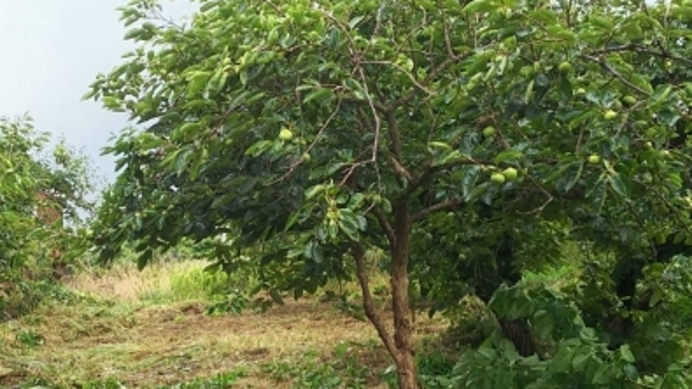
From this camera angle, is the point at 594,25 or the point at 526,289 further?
the point at 526,289

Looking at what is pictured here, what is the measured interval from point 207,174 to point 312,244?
127cm

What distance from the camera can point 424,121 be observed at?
5.45 meters

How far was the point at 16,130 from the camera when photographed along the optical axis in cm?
800

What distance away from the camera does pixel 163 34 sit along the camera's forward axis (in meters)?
5.30

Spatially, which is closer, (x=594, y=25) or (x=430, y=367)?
(x=594, y=25)

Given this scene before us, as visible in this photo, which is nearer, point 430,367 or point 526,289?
point 526,289

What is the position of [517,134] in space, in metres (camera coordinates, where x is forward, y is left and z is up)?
(4.95, -0.82, 0.29)

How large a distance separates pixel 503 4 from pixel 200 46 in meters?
1.78

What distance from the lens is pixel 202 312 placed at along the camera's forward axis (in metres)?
13.6

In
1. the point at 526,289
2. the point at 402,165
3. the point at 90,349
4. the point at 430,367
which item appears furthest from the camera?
the point at 90,349

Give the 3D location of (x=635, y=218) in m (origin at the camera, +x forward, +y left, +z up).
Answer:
(5.57, -1.54, -0.13)

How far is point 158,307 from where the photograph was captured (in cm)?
1421

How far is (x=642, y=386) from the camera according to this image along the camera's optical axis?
5849mm

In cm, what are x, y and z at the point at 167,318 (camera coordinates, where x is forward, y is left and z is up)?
(1327, 240, -166)

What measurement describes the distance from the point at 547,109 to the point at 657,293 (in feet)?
5.92

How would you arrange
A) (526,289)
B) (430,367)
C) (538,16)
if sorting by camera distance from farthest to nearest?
(430,367)
(526,289)
(538,16)

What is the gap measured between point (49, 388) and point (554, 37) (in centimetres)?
541

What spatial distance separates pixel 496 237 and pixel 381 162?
1.90m

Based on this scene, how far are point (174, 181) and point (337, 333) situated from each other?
19.1ft

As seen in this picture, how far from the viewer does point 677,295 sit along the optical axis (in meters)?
6.14

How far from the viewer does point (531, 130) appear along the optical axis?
495cm

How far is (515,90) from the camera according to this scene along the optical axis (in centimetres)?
435
